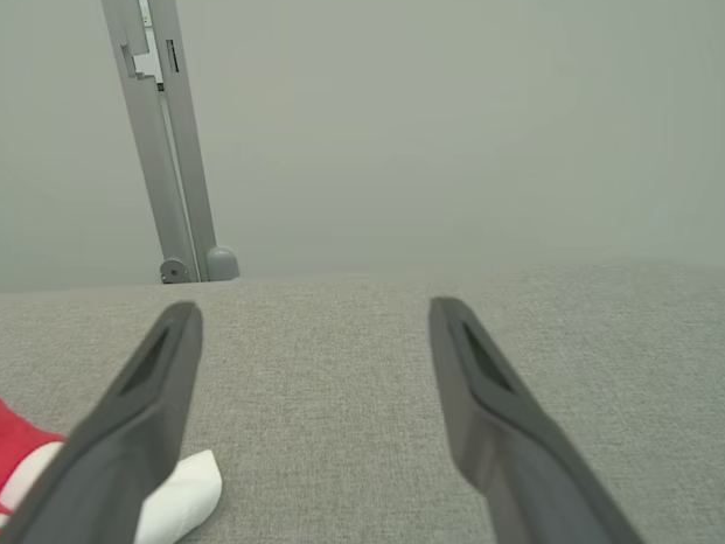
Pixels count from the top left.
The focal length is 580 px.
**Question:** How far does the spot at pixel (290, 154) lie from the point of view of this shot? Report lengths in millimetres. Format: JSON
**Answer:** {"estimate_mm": 684}

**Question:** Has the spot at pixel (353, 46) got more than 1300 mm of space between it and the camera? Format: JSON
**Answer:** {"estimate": false}

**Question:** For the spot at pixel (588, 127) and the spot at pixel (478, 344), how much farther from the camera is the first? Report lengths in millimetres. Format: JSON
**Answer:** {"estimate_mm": 595}

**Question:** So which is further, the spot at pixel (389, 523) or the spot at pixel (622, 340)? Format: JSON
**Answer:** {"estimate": "spot at pixel (622, 340)"}

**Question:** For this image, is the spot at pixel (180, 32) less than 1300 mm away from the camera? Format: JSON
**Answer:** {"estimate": true}

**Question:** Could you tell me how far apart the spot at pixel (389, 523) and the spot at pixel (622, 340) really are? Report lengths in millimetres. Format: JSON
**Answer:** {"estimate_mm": 195}

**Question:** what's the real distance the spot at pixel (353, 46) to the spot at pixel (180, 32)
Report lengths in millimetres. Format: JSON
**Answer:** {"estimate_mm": 190}

